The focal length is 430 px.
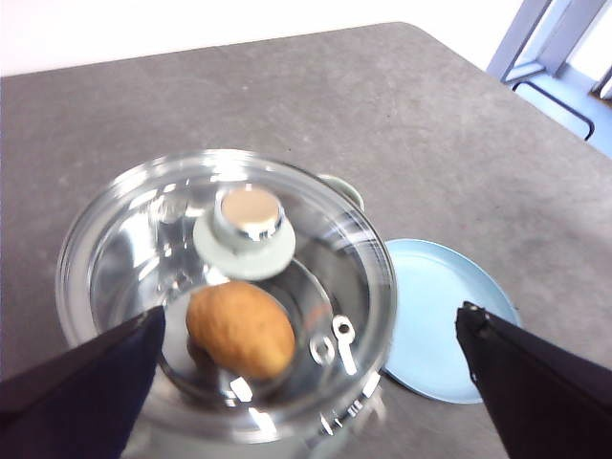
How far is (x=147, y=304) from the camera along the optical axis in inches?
14.99

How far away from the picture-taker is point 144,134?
0.599m

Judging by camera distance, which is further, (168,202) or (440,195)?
(440,195)

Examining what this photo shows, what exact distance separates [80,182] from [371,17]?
76.1 cm

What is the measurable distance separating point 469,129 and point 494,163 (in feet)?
0.307

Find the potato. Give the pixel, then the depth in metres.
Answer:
(240, 328), 0.327 metres

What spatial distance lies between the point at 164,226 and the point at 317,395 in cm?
18.4

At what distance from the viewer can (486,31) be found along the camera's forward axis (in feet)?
4.425

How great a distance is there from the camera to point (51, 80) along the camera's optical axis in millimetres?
633

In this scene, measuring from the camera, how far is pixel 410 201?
2.055 ft

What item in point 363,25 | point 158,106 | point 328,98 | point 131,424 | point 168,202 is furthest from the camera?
point 363,25

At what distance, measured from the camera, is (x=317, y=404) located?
10.74 inches

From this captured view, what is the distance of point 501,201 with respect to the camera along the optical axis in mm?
671

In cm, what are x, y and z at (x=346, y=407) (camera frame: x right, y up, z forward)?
(2.2, -11.7, 28.7)

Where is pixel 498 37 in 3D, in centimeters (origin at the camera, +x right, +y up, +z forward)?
(60.1, 62.3, 141.3)

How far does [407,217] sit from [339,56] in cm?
43.7

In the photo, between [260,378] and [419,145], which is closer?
[260,378]

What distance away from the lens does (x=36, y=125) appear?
0.568 m
